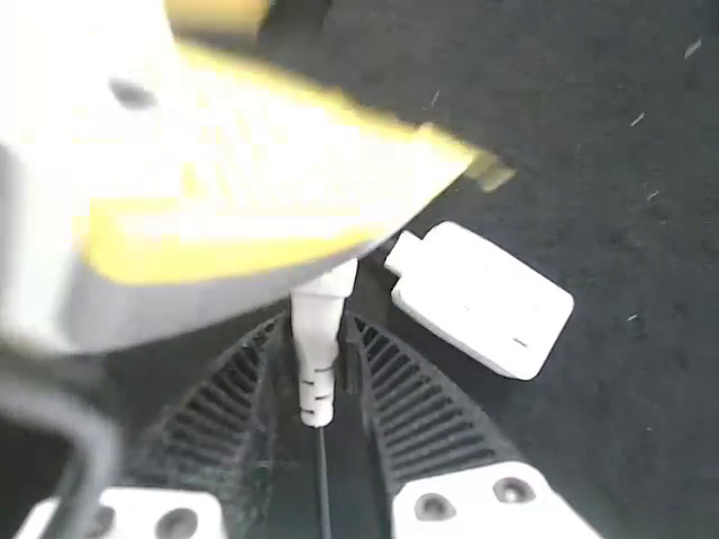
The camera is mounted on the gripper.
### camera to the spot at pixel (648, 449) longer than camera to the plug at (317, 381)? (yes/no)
Yes.

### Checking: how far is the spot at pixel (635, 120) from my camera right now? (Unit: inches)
7.4 in.

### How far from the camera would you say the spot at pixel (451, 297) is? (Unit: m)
0.150 m.

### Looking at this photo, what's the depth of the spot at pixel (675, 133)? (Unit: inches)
7.4 in.

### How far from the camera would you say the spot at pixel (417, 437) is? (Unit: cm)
8.8 cm.

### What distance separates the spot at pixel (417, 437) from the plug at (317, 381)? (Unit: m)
0.040 m.

